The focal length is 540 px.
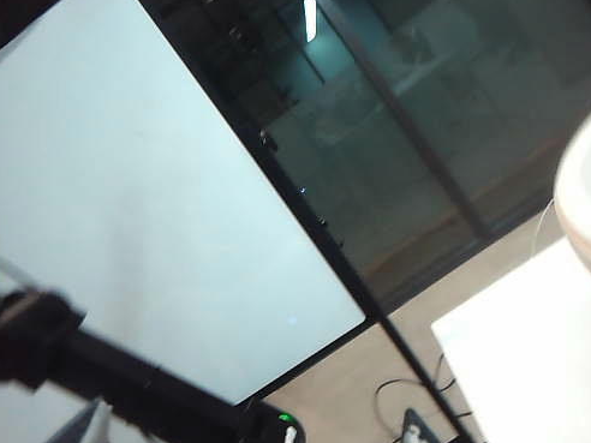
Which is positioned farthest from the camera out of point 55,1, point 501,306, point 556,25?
point 556,25

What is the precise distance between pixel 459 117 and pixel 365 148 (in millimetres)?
514

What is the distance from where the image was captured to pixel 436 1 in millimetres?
2763

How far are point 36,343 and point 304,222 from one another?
2.200ft

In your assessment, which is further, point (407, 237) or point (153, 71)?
point (407, 237)

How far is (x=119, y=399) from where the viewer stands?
50.0 centimetres

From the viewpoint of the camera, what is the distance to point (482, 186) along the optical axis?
114.22 inches

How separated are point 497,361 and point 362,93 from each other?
2424 mm

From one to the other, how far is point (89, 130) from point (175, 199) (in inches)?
8.56

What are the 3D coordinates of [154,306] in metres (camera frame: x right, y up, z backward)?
(-0.292, -0.176, -1.150)

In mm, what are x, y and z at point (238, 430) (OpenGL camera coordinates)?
(-50, -184, -495)

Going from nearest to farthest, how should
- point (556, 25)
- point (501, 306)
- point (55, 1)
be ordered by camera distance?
point (501, 306) < point (55, 1) < point (556, 25)

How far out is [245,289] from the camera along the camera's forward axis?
44.72 inches

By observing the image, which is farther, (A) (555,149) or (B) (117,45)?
(A) (555,149)

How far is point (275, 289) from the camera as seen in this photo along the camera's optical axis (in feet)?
3.72

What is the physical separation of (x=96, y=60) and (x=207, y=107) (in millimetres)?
232

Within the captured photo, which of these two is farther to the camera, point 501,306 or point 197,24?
point 197,24

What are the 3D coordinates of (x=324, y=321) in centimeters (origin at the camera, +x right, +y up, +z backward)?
(6.1, -20.6, -114.2)

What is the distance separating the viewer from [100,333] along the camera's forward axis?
1163 mm

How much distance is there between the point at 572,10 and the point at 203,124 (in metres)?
2.41

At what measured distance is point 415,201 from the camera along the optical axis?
2.95 m

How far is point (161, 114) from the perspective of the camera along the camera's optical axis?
107.2cm

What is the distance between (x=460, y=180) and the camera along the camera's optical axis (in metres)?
2.90
